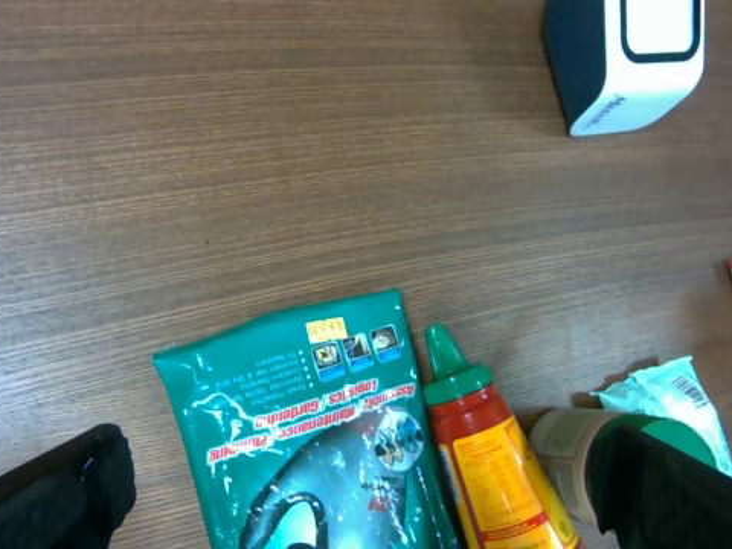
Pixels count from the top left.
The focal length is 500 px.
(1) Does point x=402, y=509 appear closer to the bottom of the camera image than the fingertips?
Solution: yes
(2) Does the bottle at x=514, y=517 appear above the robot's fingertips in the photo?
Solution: no
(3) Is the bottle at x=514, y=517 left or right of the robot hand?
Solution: right
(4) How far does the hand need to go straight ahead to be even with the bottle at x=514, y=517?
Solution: 10.2 cm
